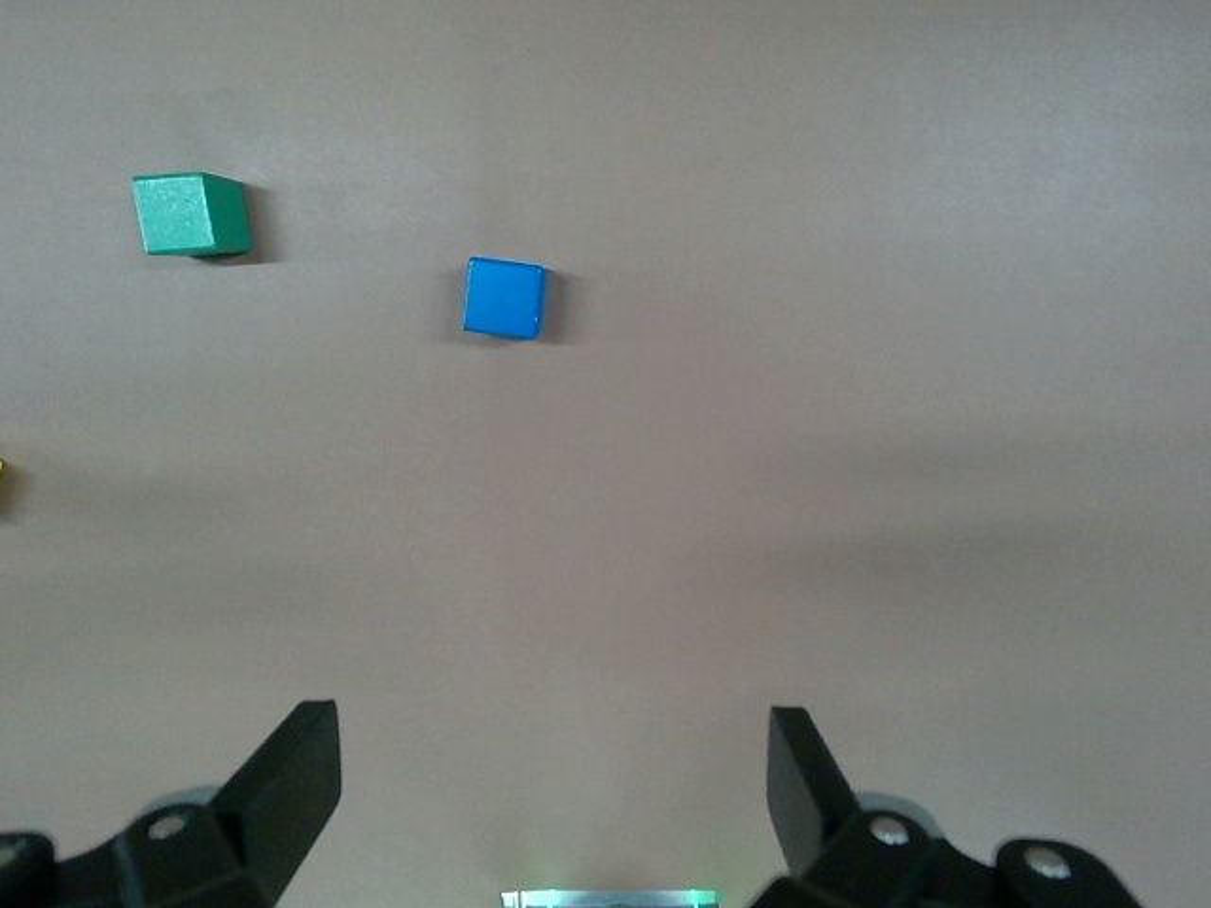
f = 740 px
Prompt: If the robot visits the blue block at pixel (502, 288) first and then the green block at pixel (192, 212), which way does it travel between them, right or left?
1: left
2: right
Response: 1: left

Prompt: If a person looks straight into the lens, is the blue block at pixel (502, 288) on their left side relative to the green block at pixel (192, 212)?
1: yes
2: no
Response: 1: yes

